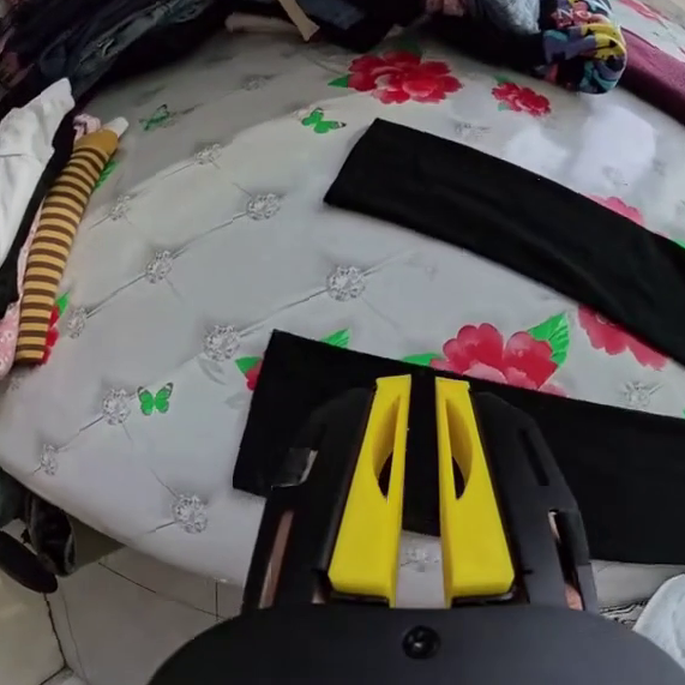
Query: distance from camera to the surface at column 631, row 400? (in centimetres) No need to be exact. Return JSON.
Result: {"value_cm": 25}
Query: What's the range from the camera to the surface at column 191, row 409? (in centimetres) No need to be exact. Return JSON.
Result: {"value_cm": 29}
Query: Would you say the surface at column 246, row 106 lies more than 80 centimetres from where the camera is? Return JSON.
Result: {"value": false}
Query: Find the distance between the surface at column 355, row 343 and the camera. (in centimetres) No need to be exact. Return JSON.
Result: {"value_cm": 30}
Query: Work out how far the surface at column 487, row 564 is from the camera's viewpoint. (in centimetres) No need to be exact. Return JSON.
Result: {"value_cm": 5}
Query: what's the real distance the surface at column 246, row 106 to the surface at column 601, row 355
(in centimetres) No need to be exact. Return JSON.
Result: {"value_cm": 53}
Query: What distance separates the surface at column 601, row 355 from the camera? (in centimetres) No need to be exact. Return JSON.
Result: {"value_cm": 26}
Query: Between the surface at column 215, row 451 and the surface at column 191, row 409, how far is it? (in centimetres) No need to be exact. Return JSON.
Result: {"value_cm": 4}
